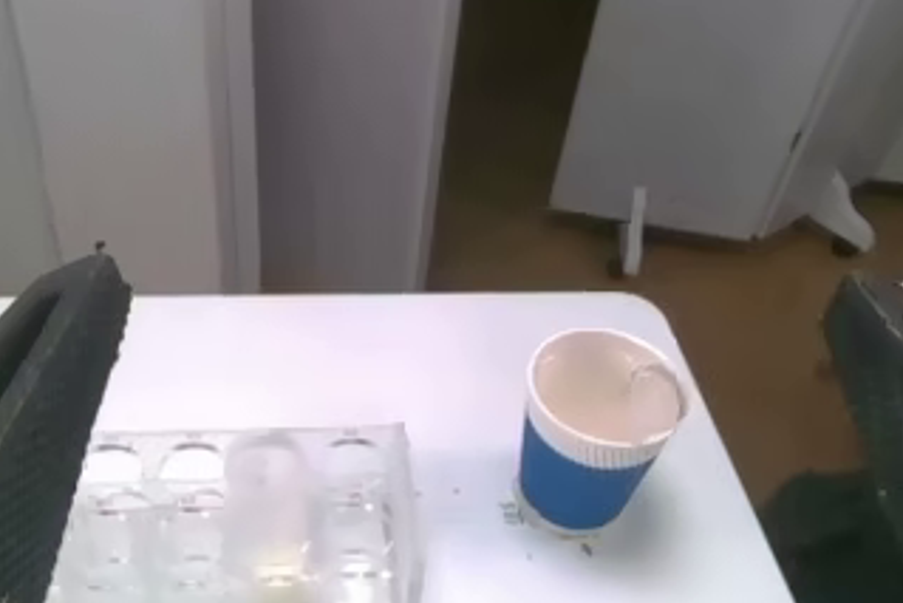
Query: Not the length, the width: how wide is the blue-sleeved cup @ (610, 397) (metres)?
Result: ~0.065 metres
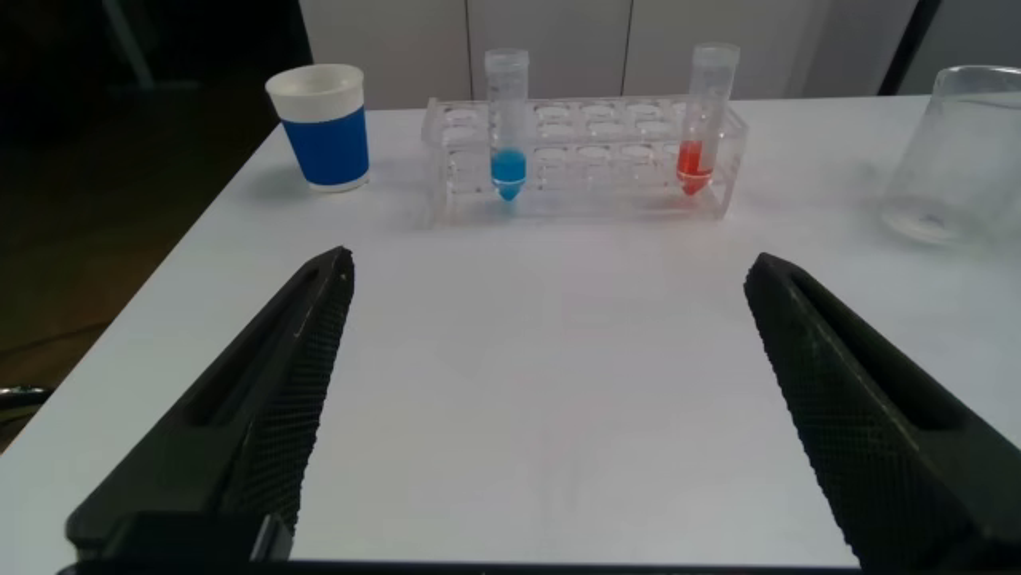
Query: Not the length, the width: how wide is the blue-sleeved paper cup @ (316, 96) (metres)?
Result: ~0.063 metres
